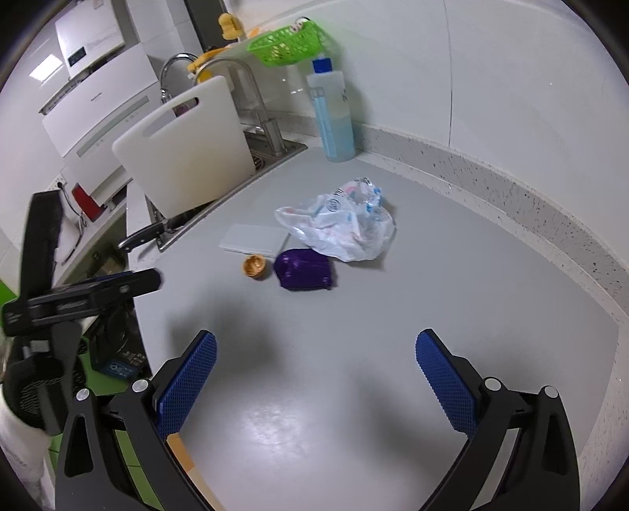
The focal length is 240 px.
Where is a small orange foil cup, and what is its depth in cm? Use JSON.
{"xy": [256, 266], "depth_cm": 31.5}
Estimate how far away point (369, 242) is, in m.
0.288
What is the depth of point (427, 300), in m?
0.248
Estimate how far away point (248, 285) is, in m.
0.313
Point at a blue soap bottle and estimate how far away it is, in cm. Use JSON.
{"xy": [334, 118], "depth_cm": 37.1}
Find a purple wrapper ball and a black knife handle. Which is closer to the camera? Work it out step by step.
Purple wrapper ball: pixel (305, 269), depth ≈ 28.0 cm
Black knife handle: pixel (144, 236), depth ≈ 40.9 cm
Compare the depths: 28.0 < 40.9
Closer: purple wrapper ball
